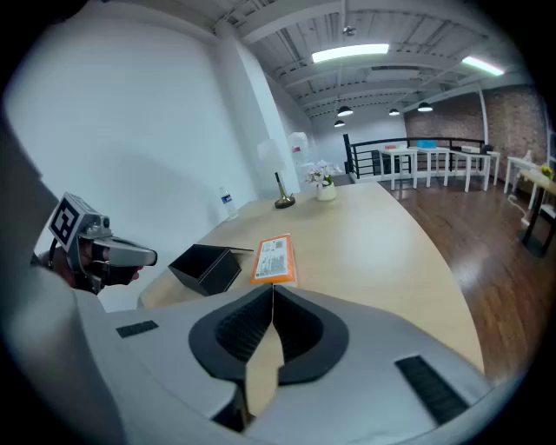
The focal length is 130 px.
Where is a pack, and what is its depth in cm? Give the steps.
Location: (274, 259)
Opposite edges: (255, 259), (294, 259)
Size in pixels = 294 - 255 = 39 px
True size ≈ 9.1 cm
Depth = focal length × true size / size in pixels = 130 × 9.1 / 39 = 30.3 cm
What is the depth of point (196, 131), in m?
0.712
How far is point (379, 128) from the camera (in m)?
3.738
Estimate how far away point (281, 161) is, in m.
0.668
